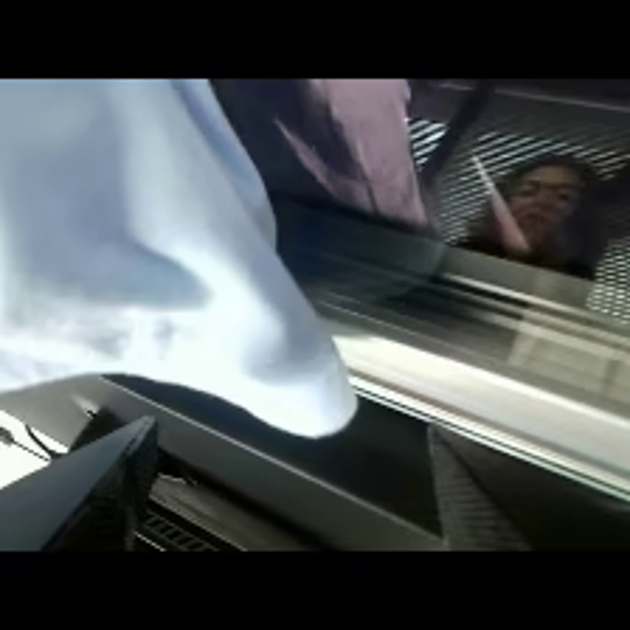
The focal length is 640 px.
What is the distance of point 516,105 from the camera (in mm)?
120

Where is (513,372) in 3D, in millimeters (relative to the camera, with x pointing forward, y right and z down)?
(183, 68, 6)

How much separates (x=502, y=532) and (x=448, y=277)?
6.4cm

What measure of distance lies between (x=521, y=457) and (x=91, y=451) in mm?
136

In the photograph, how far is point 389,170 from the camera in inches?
5.87

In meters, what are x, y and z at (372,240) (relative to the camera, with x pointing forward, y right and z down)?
(0.172, 0.026, -0.029)

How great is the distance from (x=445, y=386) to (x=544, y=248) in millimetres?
72

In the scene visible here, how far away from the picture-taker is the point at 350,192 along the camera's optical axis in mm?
162

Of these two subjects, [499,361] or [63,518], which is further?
[499,361]

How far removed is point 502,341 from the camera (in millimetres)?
175

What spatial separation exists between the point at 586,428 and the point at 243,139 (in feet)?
0.408

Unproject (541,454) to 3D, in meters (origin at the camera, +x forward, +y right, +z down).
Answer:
(0.203, 0.084, 0.033)

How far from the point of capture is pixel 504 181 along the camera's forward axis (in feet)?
0.441

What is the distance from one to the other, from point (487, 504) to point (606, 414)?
0.044 m

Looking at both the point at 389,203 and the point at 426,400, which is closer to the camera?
the point at 389,203

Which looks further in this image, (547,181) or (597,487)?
(597,487)

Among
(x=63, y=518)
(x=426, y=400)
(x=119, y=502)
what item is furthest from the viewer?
(x=426, y=400)

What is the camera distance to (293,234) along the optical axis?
188 mm

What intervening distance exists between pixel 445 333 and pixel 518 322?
0.024 metres

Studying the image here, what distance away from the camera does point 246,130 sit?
16.4 cm

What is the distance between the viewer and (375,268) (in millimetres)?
180

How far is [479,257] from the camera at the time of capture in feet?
0.511

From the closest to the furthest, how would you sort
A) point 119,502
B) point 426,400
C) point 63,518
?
1. point 63,518
2. point 119,502
3. point 426,400
